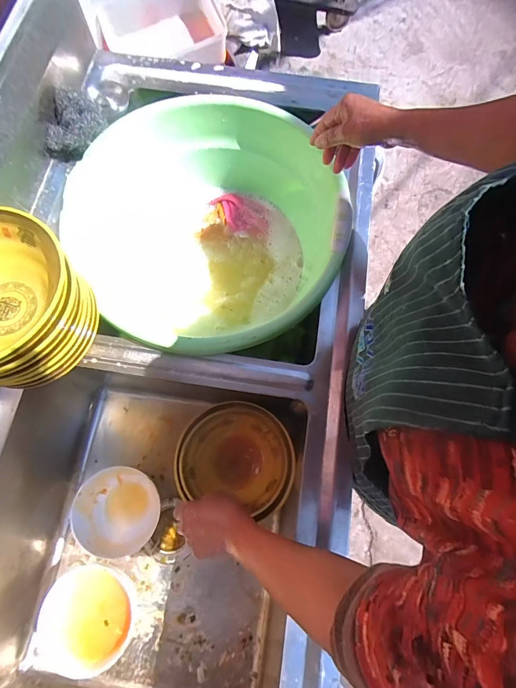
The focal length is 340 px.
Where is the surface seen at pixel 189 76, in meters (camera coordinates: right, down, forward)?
(-0.128, -0.499, 0.641)

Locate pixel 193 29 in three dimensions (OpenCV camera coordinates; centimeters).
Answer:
(-15.2, -73.7, 80.6)

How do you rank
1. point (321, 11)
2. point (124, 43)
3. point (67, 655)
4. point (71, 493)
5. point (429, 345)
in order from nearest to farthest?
1. point (429, 345)
2. point (67, 655)
3. point (71, 493)
4. point (124, 43)
5. point (321, 11)

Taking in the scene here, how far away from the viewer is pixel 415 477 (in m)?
0.205

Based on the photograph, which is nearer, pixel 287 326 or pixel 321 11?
pixel 287 326

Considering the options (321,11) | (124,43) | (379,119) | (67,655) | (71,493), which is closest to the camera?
(379,119)

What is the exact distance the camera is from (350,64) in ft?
4.761

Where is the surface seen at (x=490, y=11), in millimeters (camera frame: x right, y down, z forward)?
(1043, -1489, 1536)

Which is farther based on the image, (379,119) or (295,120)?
(295,120)

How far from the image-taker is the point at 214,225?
72.7cm

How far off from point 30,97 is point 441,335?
0.666 meters

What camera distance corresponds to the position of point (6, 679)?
0.546 metres

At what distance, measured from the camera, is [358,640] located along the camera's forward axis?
237mm

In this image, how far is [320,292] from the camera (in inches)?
20.66

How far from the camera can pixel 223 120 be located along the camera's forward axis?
63.9 cm

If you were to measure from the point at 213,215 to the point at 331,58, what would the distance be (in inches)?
48.50

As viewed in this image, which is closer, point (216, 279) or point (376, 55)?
point (216, 279)

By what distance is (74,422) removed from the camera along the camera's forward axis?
68.4cm

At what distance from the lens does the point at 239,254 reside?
72.8 cm

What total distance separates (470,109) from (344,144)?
15.2cm

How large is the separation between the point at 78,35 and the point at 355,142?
533 mm

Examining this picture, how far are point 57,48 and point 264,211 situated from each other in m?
0.443

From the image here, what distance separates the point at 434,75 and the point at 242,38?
2.894ft
